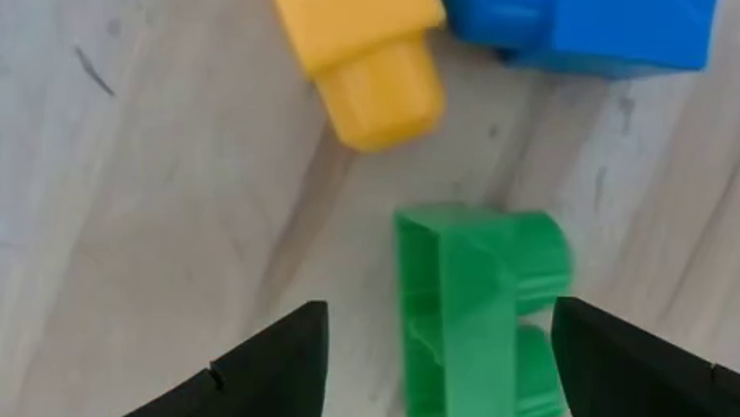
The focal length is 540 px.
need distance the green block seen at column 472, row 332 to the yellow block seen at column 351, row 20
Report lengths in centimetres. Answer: 7.2cm
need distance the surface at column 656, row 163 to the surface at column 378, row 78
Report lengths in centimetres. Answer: 9.4cm
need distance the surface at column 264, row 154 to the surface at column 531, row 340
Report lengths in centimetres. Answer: 8.3cm
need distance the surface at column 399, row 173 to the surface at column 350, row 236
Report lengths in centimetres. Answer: 2.1cm
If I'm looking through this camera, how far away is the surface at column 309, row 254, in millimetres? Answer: 143mm
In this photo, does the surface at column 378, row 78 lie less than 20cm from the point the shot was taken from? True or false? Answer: true
